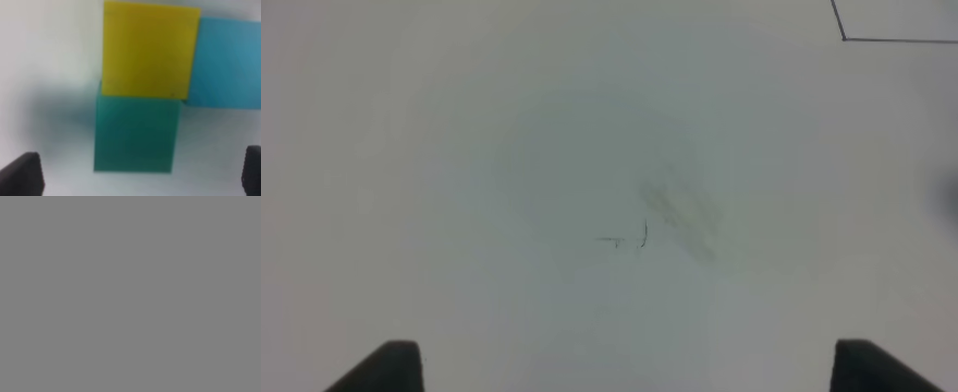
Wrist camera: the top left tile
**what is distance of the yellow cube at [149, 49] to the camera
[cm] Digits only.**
11.1

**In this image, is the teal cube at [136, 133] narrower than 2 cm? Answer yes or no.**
no

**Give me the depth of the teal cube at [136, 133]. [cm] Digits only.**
12.3

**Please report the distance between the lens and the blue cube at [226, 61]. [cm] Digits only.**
12.0

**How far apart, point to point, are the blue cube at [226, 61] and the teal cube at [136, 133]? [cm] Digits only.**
5.5

